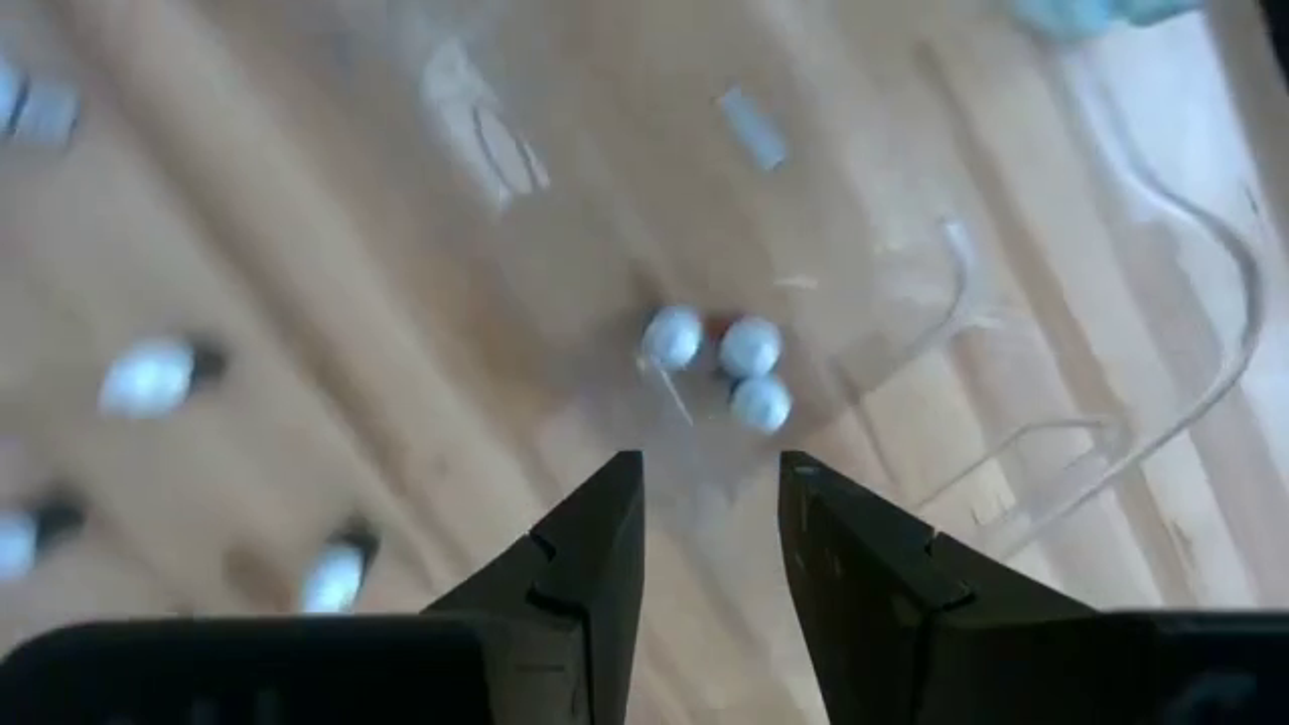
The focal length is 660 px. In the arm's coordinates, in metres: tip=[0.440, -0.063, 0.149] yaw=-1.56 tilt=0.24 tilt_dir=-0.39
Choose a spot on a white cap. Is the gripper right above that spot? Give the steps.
White cap: pixel (762, 399)
Where the gripper would land: (645, 357)
Gap right in the picture ≈ 0.038 m
Gap up in the picture ≈ -0.009 m
Picture right, in the arm's axes = (cos(yaw), sin(yaw)) = (cos(-1.56), sin(-1.56)) = (0.011, -1.000)
Picture up, in the arm's axes = (-sin(yaw), cos(yaw)) = (1.000, 0.011)
Move = gap right × picture right + gap up × picture up = 0.038 × (0.011, -1.000) + (-0.009) × (1.000, 0.011) = (-0.009, -0.038) m
Goal = tip + move = (0.440, -0.063) + (-0.009, -0.038) = (0.431, -0.101) m
Distance to move = √((-0.009)² + (-0.038)²) = 0.039 m
Lined up (within 0.02 m)? 0.039 ≥ 0.02, so no
